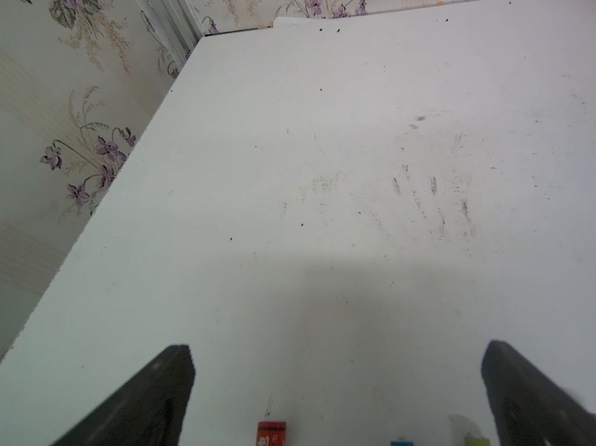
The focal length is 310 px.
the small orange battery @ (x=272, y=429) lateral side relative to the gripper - left
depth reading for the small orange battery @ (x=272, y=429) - 14cm
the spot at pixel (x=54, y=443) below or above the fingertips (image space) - below
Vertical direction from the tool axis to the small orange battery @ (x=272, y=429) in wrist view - down
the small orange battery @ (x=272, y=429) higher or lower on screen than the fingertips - lower
